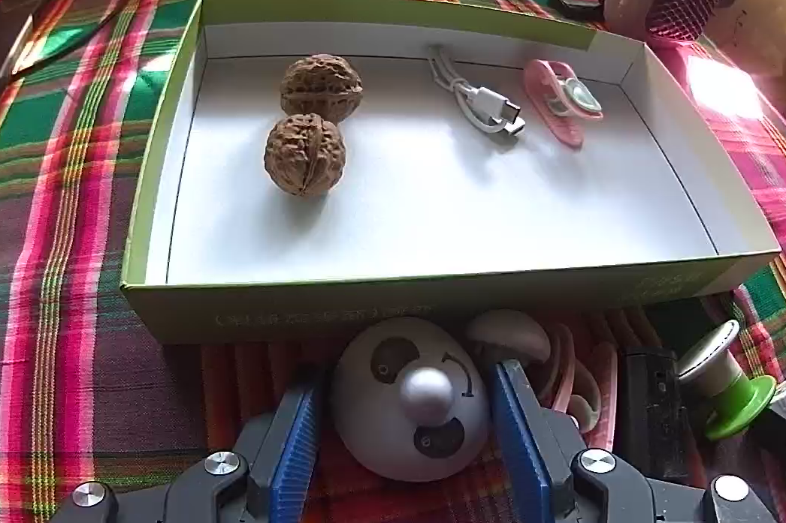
Claim one: the white round gadget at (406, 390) sits left of the pink clip. Claim two: the white round gadget sits right of the pink clip. Which claim is true, the second claim or the first claim?

The first claim

If the pink clip were shoved to the right across the picture, would it head toward the middle or the edge?

The edge

To make the white round gadget as far from the camera as the pink clip, which way would the white round gadget need to move, toward the camera or away from the camera?

Away from the camera

Suppose a radar at the camera lens pinged once. Would the echo off the white round gadget arrive after the echo off the pink clip?

No

